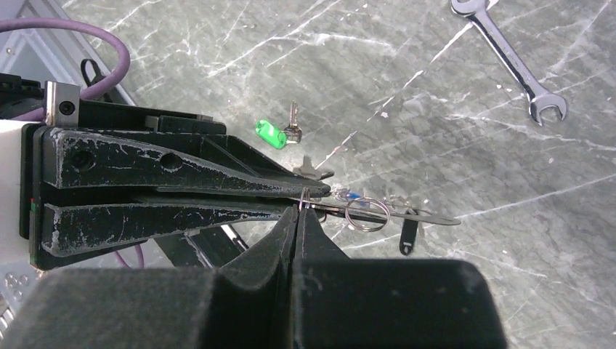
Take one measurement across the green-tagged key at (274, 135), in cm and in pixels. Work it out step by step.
Physical span ≈ 4.8 cm
Edge pixels: (257, 123), (285, 144)
Span in pixels = √((285 - 257)² + (144 - 123)²) = 35 px
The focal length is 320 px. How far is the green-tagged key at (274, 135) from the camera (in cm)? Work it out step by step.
Depth = focal length × physical span / span in pixels = 320 × 4.8 / 35 = 43.9 cm
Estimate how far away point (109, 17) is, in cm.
47.7
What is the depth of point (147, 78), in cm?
46.6
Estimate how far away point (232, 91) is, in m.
0.426
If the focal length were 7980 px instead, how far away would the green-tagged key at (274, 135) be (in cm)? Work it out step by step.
Depth = focal length × physical span / span in pixels = 7980 × 4.8 / 35 = 1094.4 cm
